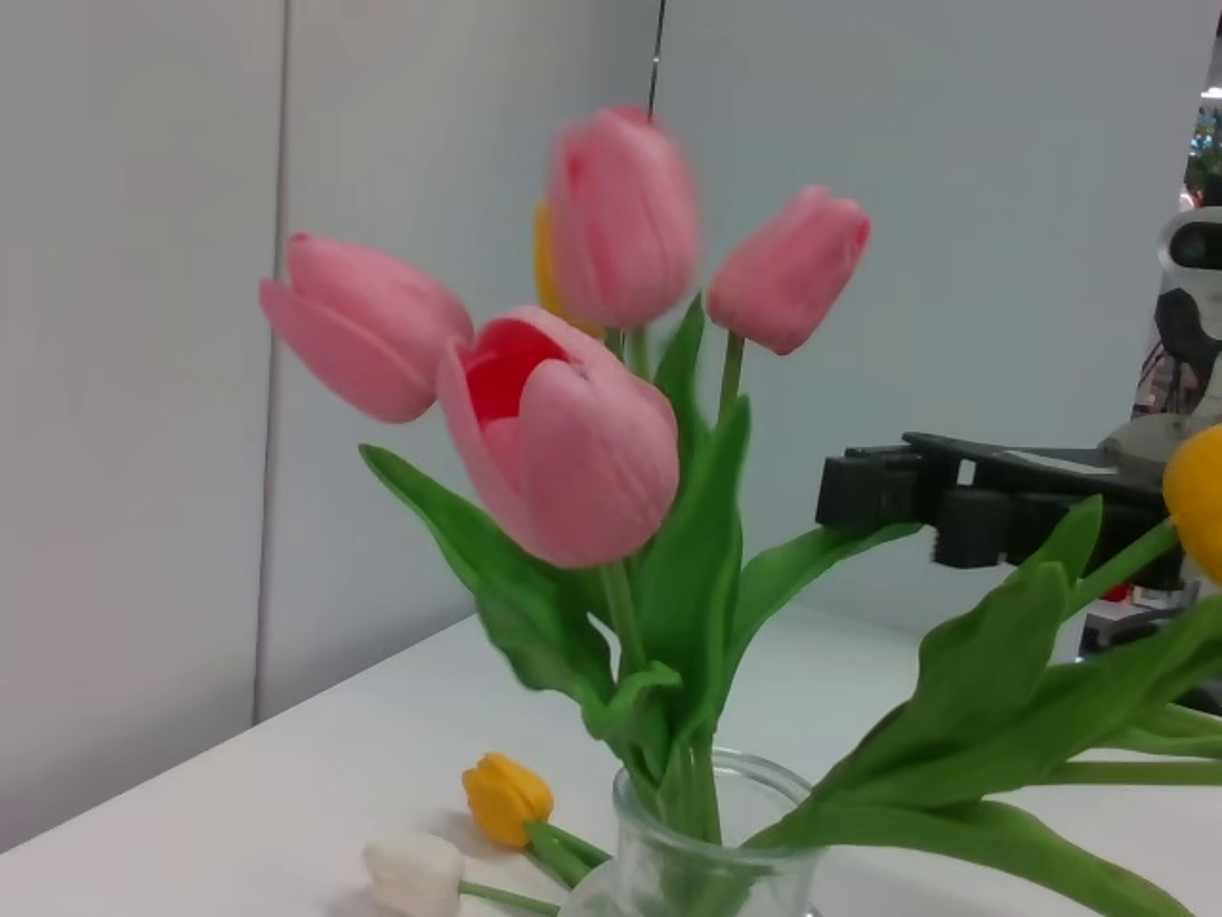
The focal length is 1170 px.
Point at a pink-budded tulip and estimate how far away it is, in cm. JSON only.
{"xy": [367, 319], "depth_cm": 23.8}
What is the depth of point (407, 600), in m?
0.832
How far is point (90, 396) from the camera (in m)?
0.542
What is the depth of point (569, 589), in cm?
27.6
